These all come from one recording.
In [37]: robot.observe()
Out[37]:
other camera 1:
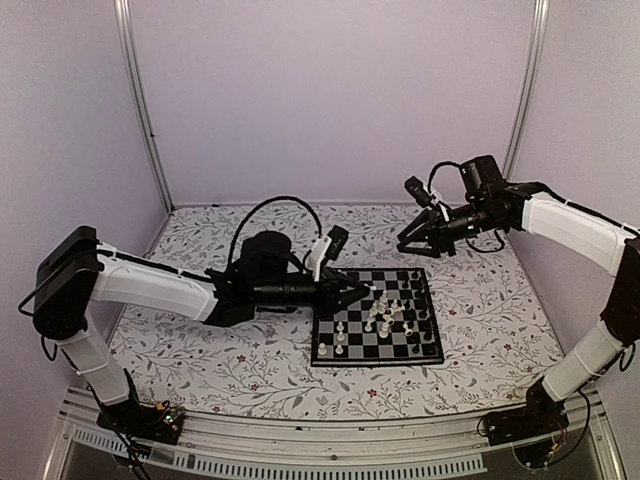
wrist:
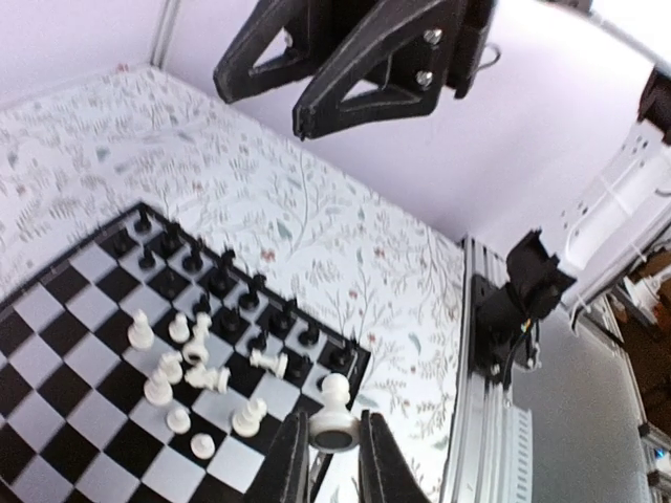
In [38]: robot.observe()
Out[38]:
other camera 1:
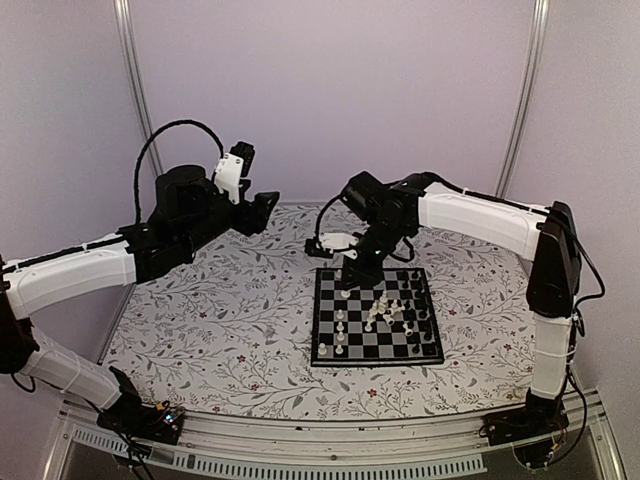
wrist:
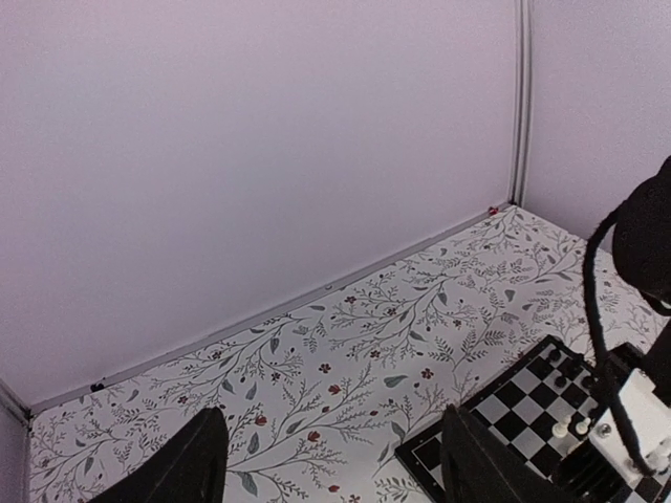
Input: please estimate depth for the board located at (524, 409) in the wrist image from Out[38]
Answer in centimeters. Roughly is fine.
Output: 36 centimetres
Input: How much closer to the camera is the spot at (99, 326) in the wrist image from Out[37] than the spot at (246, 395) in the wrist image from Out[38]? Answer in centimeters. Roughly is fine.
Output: 23 centimetres
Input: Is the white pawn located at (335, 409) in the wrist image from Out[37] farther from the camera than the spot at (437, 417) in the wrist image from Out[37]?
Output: nope
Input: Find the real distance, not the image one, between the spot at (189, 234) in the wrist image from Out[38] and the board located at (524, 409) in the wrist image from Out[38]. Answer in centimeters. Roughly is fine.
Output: 50 centimetres
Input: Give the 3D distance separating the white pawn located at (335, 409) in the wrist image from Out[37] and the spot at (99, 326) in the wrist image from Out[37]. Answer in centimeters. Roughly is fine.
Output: 22 centimetres
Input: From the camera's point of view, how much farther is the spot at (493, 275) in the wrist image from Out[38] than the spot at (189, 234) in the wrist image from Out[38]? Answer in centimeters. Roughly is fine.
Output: 11 centimetres
